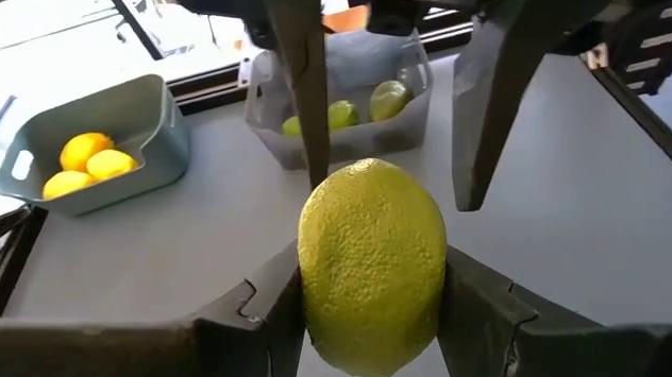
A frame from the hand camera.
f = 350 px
Query: what is distance of the green lime at pixel (369, 263) to the camera
Result: The depth is 73 mm.
Query: how far behind point (347, 230), depth-wise, is the dark grey basket at pixel (340, 135)?
Result: Just about 283 mm.
Query: Calculate the distance from the dark grey basket at pixel (340, 135) to point (623, 296).
Result: Roughly 278 mm.
Query: What is the depth value of point (184, 106)?
Result: 509 mm from the camera.
Query: What distance is there between point (534, 142) and the green lime at pixel (369, 263)?
Result: They're about 360 mm apart.
Query: Give the 3D distance separating point (347, 230) and point (255, 22).
Result: It comes to 93 mm.
